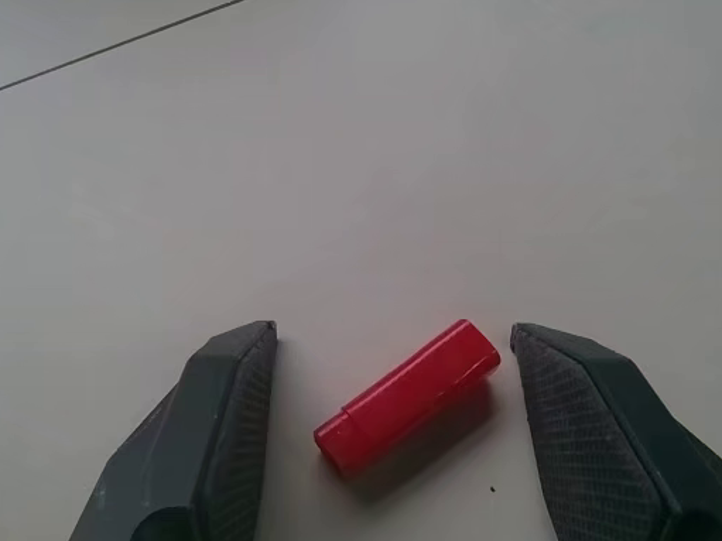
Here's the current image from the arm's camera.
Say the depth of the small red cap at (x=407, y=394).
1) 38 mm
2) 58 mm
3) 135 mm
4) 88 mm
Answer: 4
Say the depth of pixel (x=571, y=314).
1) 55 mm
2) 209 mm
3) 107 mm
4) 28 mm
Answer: 3
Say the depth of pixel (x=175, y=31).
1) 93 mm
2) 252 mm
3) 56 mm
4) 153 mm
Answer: 4
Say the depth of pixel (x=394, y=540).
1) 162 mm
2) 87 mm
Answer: 2
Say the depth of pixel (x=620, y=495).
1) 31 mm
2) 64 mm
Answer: 2
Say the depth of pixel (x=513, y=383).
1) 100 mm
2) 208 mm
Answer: 1
